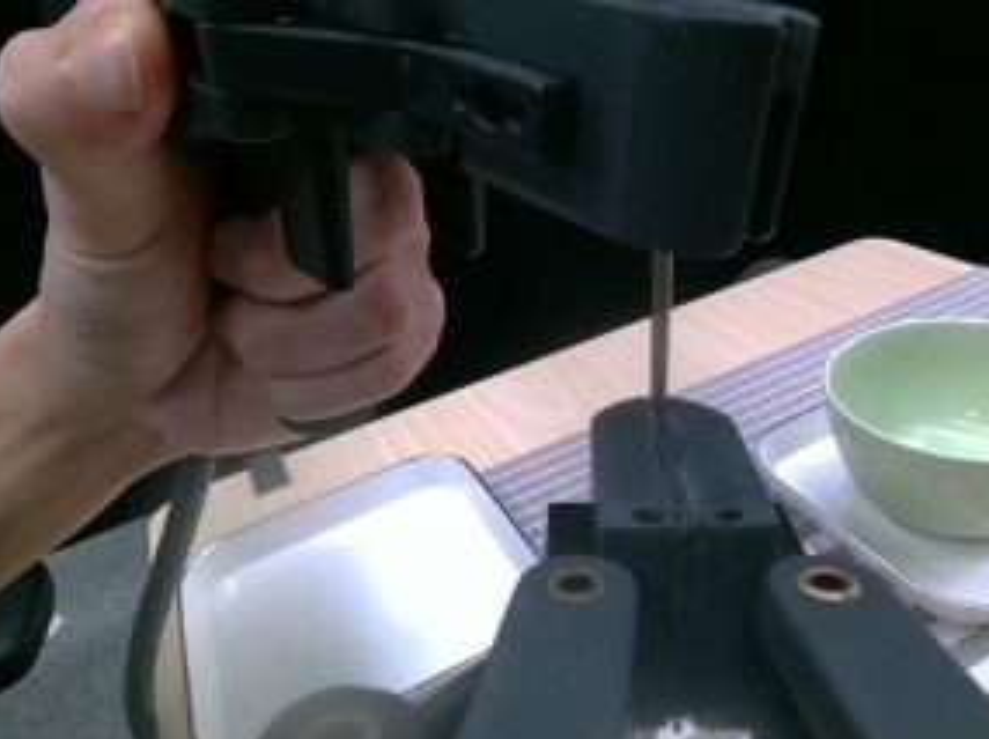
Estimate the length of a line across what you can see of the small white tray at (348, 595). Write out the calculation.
True size: about 15.2 cm
Edge pixels: (187, 668), (518, 532)
Size in pixels = sqrt((518 - 187)^2 + (668 - 532)^2) = 358 px
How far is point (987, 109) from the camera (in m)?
1.163
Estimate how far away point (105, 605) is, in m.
1.348
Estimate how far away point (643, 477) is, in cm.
8.9
